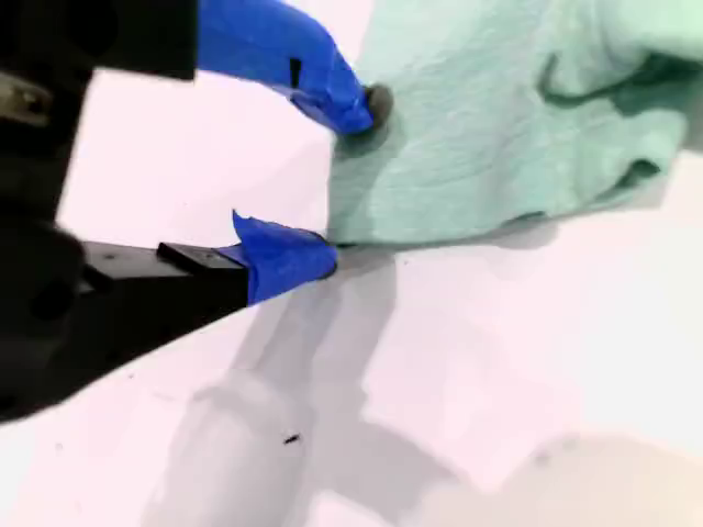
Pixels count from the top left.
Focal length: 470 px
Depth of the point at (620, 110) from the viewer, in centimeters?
11.2
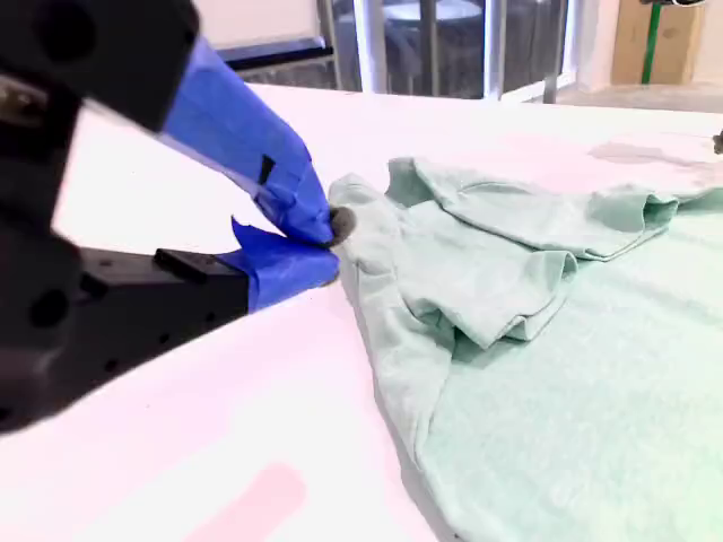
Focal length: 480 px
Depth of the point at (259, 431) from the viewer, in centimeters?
13.9
